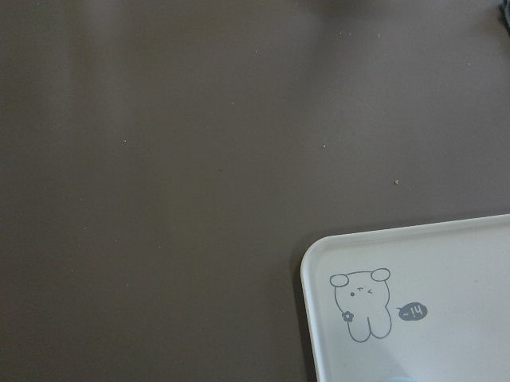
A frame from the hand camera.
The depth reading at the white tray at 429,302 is 35 centimetres.
